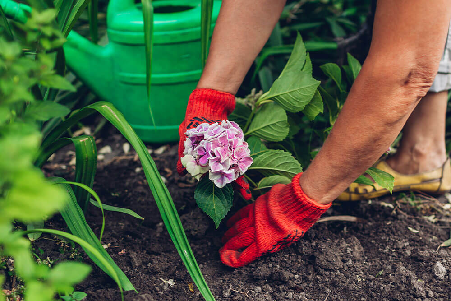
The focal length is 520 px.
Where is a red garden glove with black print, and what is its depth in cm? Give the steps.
Location: (269, 224)
Endpoints: (221, 256), (309, 197)
Span in pixels = √((309 − 221)² + (256 − 197)²) = 106 px
Physical span ≈ 18.1 cm
Distance from the camera = focal length × physical span / span in pixels = 520 × 18.1 / 106 = 88.8 cm
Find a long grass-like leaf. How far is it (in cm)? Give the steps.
Location: (89, 237)
Endpoints: (50, 178), (125, 289)
Span in pixels = √((125 − 50)² + (289 − 178)²) = 134 px
Physical span ≈ 21.2 cm
Distance from the camera = focal length × physical span / span in pixels = 520 × 21.2 / 134 = 82.3 cm
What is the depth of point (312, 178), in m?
0.86
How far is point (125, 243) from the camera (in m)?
0.95
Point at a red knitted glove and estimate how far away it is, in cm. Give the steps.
Location: (210, 114)
Endpoints: (199, 89), (245, 198)
Span in pixels = √((245 − 199)² + (198 − 89)²) = 118 px
Physical span ≈ 21.3 cm
Distance from the camera = focal length × physical span / span in pixels = 520 × 21.3 / 118 = 93.9 cm
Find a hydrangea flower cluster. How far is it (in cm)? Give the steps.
Location: (216, 152)
Endpoints: (184, 144), (252, 160)
Span in pixels = √((252 − 184)² + (160 − 144)²) = 70 px
Physical span ≈ 11.4 cm
Distance from the camera = focal length × physical span / span in pixels = 520 × 11.4 / 70 = 84.7 cm
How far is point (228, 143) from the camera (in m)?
0.84
